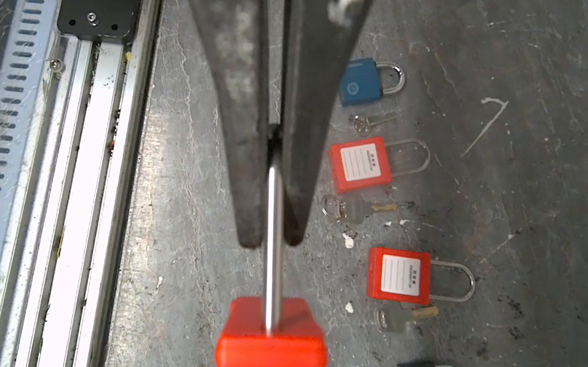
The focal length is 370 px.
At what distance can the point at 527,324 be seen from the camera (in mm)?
328

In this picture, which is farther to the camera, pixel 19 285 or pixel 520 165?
pixel 520 165

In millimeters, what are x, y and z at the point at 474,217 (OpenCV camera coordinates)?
(157, 28, 343)

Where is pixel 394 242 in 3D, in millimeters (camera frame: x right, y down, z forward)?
(85, 49, 332)

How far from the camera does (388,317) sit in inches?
12.54

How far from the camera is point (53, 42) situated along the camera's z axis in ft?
1.113

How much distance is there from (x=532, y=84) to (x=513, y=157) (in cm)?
7.3

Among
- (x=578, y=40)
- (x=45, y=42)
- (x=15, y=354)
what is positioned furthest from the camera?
(x=578, y=40)

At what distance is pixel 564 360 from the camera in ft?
1.066

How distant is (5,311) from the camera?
0.958 ft

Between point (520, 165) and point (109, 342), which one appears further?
point (520, 165)

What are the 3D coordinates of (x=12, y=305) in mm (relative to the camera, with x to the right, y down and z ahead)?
(-234, 95, 293)

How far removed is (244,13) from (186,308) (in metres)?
0.286

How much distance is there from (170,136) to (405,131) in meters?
0.215

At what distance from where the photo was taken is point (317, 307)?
0.316m

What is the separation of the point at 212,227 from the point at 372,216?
14.0cm

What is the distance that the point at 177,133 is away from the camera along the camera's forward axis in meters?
0.336

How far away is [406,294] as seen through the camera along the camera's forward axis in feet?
0.998

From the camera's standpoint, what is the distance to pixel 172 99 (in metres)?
0.342

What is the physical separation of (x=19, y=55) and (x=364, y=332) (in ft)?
1.277

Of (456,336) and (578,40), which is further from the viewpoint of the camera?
(578,40)

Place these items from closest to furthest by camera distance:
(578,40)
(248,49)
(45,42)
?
1. (248,49)
2. (45,42)
3. (578,40)

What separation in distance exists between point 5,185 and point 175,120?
156 mm
